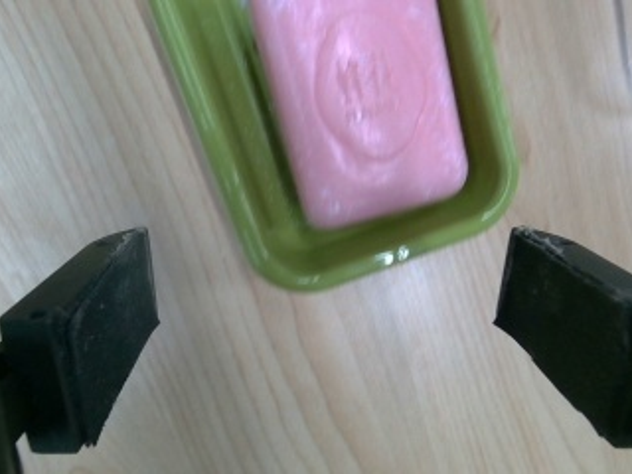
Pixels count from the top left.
Operator: The spot at (x=72, y=68) to the spot at (x=149, y=451), how far, in inches? Reply in plain English.
Robot: From the spot at (x=72, y=68) to the spot at (x=149, y=451) it is 6.2 inches.
Operator: The spot at (x=561, y=170) to the spot at (x=520, y=423), how far, in inches? Reply in plain English.
Robot: From the spot at (x=561, y=170) to the spot at (x=520, y=423) it is 4.6 inches.
Operator: The spot at (x=534, y=425) to the spot at (x=559, y=401), how far, in inches? Reply in plain English.
Robot: From the spot at (x=534, y=425) to the spot at (x=559, y=401) it is 0.6 inches.
Operator: Is the spot at (x=561, y=170) farther from the camera than the spot at (x=72, y=68), or is it the other way around? Reply in plain English.
Robot: Of the spot at (x=561, y=170) and the spot at (x=72, y=68), the one farther from the camera is the spot at (x=561, y=170).
Operator: If I'm looking through this camera, how far away is the spot at (x=184, y=232), in inches? Reply in plain English.
Robot: The spot at (x=184, y=232) appears at a camera distance of 6.6 inches.
Operator: From the camera, how far is the spot at (x=520, y=423), in inches? Reply in plain English.
Robot: Relative to the camera, the spot at (x=520, y=423) sits at a depth of 7.9 inches.
Operator: please estimate depth for the spot at (x=534, y=425)
[inches] Reply in plain English.
Robot: The depth of the spot at (x=534, y=425) is 8.0 inches.
Operator: What's the distance to the spot at (x=559, y=401) from the camera position, in inches? Reply in plain English.
Robot: The camera sees the spot at (x=559, y=401) at a depth of 8.0 inches.
